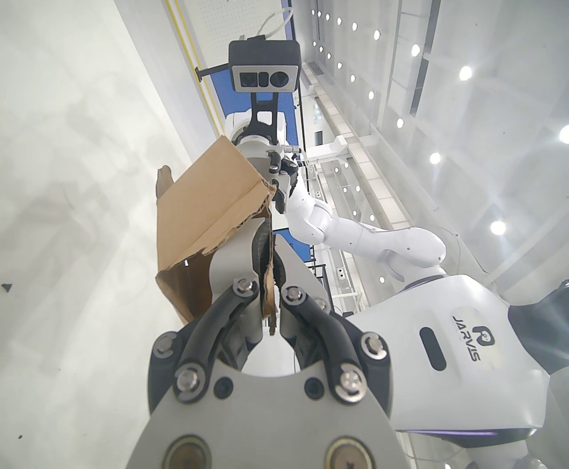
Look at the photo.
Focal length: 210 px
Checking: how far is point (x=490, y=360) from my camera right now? 0.29 meters.
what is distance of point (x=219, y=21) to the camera 2.08 meters.
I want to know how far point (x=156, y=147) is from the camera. 0.41 meters.
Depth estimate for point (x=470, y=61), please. 3.04 meters.
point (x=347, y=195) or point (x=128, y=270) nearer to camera Point (x=128, y=270).
